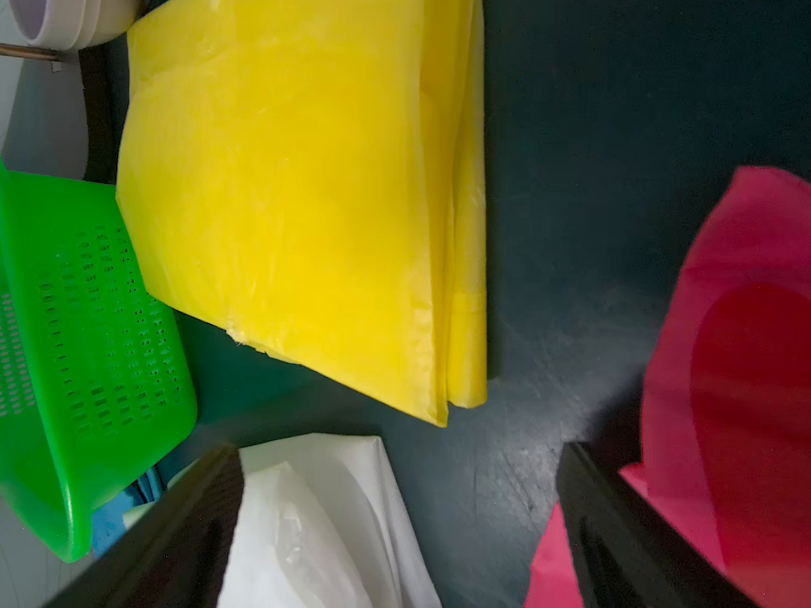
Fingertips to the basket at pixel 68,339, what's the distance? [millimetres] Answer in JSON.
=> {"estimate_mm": 262}
